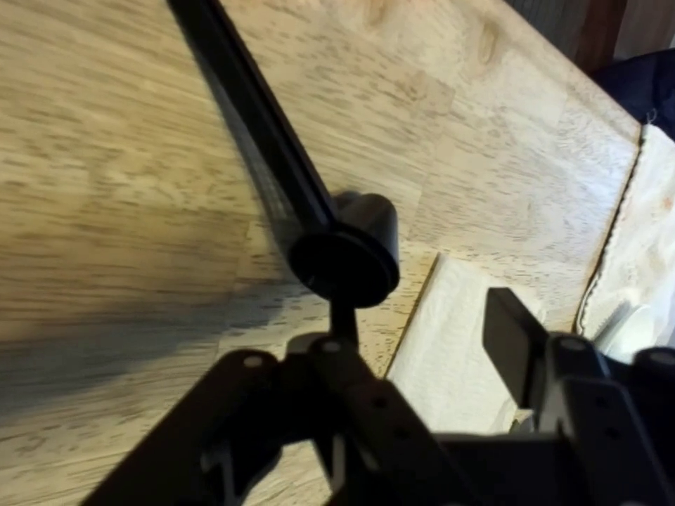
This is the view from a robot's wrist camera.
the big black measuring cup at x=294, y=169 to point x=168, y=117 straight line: 36 mm
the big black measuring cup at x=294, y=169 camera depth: 144 mm
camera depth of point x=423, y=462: 79 mm
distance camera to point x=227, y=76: 129 mm
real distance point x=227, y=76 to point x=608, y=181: 303 mm
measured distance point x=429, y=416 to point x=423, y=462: 206 mm
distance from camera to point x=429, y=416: 275 mm
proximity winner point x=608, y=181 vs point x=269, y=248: point x=269, y=248
